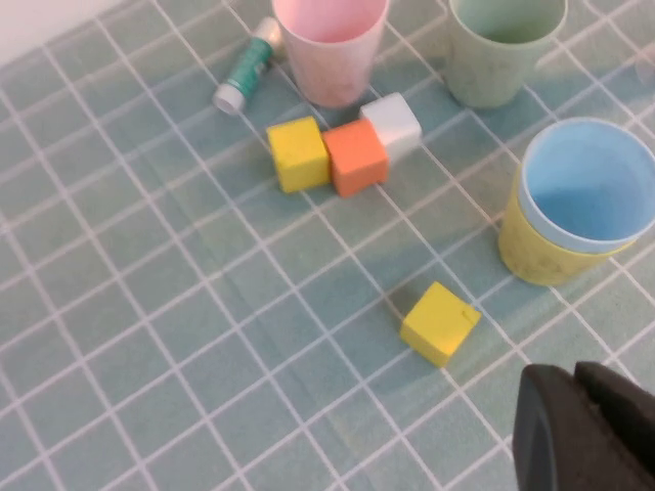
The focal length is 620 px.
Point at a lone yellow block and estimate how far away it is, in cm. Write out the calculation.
Pixel: (438, 323)
Edge pixels: (417, 351), (458, 298)
Span in pixels = √((458 − 417)² + (351 − 298)²) = 67 px
Physical span ≈ 4.4 cm
Depth = focal length × physical span / span in pixels = 620 × 4.4 / 67 = 40.7 cm
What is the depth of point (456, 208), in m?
0.444
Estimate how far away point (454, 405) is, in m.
0.393
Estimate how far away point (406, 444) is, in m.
0.385
